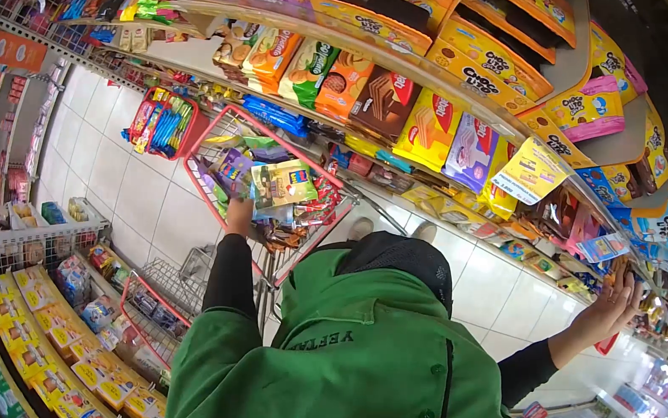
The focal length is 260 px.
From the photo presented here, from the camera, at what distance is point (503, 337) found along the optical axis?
1135 mm

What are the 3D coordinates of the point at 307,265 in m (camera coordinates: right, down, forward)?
(-0.046, 0.099, 0.442)

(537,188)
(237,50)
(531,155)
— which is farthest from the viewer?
(237,50)

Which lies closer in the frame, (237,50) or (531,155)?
(531,155)

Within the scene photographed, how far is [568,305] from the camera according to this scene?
1134mm

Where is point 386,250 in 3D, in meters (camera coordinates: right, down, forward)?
(0.080, 0.064, 0.389)

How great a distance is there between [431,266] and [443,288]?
0.046 metres

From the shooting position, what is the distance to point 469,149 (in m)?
0.390

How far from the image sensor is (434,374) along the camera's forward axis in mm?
176

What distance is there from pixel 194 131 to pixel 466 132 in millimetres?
1081

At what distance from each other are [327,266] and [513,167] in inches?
12.10

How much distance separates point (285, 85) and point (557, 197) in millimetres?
487

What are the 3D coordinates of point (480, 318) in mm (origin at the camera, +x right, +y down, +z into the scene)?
(778, 594, 1137)

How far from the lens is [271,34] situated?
14.01 inches

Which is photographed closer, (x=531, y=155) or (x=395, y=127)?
(x=531, y=155)

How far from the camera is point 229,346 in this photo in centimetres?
21.2

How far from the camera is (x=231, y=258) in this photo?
38.6 cm

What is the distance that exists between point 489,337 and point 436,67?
1.491 m

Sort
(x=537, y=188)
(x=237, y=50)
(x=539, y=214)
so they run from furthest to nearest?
(x=237, y=50) > (x=539, y=214) > (x=537, y=188)

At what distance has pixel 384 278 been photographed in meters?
0.344

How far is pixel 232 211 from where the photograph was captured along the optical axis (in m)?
0.499

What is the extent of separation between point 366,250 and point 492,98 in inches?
11.34
